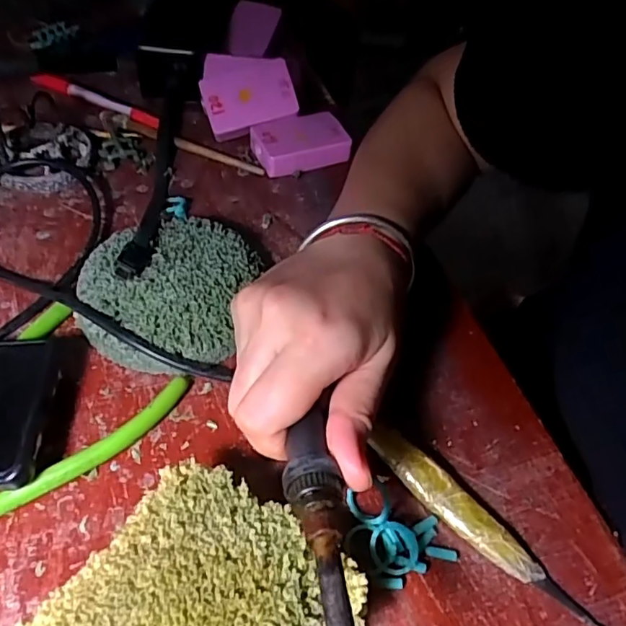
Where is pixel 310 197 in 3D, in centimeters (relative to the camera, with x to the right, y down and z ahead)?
(-0.2, -8.4, 39.7)

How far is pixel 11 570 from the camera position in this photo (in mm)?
230

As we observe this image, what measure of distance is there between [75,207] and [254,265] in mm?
145

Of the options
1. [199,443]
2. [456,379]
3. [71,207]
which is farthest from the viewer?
[71,207]

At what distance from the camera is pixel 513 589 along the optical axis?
0.24 meters

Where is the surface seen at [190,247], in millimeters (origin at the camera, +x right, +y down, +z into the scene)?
(-73, -39, 322)

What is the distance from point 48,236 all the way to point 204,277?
0.12 meters

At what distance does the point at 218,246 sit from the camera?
326 mm

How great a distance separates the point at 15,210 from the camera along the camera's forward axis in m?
0.36

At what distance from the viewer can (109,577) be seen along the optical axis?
19.3 centimetres

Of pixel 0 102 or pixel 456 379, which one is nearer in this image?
pixel 456 379

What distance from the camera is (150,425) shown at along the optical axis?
0.27m

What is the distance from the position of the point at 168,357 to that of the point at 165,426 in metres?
0.04

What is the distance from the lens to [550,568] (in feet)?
0.80

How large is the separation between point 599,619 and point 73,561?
228 mm

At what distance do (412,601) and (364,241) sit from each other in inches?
6.56

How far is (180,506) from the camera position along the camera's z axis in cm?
21.4

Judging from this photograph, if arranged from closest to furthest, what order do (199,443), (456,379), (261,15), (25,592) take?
(25,592)
(199,443)
(456,379)
(261,15)

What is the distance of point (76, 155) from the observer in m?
0.40

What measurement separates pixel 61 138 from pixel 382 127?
237 millimetres

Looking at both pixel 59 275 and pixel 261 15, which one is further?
pixel 261 15

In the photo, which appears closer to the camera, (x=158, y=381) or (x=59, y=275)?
(x=158, y=381)

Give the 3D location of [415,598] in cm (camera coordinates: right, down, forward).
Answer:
(4.4, 12.3, 23.3)
